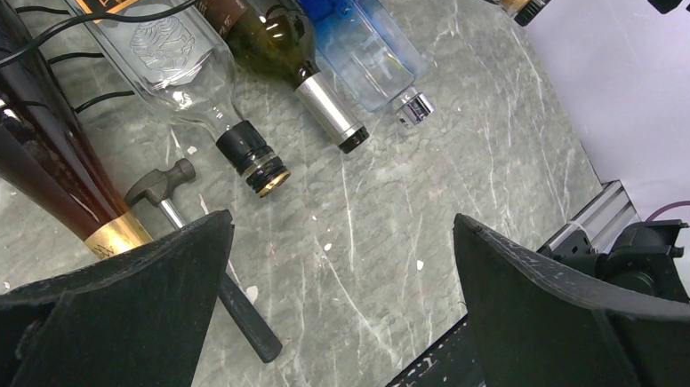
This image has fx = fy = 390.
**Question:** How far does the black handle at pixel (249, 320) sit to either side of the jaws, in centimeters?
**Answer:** left 7.5

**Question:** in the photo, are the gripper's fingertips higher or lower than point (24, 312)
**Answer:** higher

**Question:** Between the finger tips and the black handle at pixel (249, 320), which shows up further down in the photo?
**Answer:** the black handle at pixel (249, 320)

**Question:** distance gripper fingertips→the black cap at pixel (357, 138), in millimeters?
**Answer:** 178

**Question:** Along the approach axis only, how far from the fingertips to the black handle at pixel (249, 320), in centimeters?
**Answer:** 1.5

